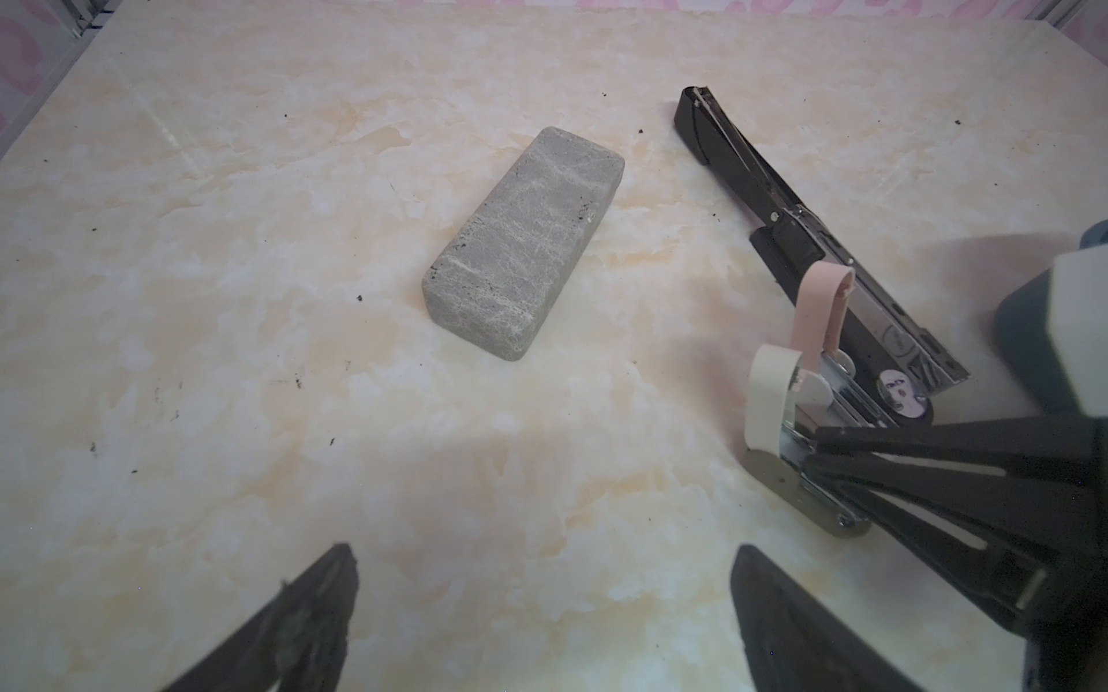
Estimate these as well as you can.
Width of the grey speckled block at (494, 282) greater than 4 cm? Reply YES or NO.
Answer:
YES
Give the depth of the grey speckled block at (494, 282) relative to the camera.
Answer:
0.214 m
